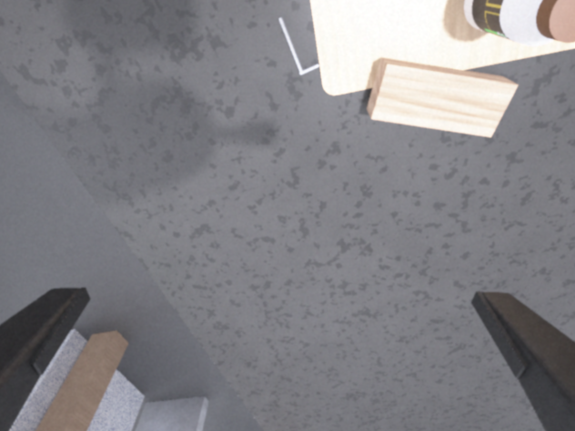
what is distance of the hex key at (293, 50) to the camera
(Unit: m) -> Roughly 0.281 meters.
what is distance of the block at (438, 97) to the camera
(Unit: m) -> Roughly 0.275 meters.
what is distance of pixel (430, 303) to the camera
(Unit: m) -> Roughly 0.458 meters.
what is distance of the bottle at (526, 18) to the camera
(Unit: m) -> Roughly 0.195 meters.
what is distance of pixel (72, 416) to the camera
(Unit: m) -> Roughly 1.573 meters.
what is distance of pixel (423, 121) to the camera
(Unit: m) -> Roughly 0.287 meters.
